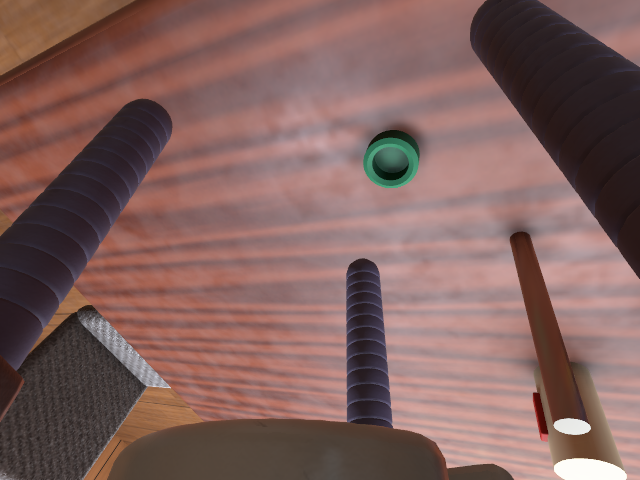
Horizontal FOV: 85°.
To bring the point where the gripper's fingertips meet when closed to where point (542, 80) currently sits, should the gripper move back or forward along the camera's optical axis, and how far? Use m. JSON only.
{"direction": "back", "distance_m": 0.074}

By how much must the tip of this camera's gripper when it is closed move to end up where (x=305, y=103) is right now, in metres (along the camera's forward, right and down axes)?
(0.174, -0.017, -0.089)

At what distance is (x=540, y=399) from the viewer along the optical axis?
0.411m

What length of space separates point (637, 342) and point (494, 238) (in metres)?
0.204

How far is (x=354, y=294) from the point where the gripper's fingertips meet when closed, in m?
0.064

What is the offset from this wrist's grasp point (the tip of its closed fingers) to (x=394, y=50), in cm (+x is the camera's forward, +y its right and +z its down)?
(13.0, 5.3, -11.3)

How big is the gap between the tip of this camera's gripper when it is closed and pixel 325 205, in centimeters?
23.6

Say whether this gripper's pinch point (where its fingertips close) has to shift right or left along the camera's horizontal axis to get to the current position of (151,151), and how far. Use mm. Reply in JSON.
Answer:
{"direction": "left", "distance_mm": 57}

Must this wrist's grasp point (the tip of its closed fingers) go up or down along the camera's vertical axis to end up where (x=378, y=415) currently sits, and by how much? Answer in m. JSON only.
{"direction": "down", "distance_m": 0.095}

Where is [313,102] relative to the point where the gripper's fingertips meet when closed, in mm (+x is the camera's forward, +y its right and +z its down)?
(172, -10, -89)

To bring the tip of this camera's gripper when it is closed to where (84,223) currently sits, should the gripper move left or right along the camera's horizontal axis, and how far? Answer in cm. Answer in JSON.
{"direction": "left", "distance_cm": 6.0}

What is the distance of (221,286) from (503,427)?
0.483m

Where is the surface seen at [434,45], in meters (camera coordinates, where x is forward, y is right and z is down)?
(0.258, 0.085, -0.145)

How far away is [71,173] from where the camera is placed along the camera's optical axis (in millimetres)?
88

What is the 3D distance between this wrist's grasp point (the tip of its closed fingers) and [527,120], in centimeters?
7.9

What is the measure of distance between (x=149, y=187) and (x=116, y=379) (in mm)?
1318

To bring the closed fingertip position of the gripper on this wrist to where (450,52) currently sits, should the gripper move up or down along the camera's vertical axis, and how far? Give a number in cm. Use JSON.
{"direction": "up", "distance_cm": 10.6}

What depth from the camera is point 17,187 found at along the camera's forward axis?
499mm

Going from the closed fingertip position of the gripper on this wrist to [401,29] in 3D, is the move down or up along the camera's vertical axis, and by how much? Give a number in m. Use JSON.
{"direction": "up", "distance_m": 0.123}

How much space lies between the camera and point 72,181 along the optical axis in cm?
8.6
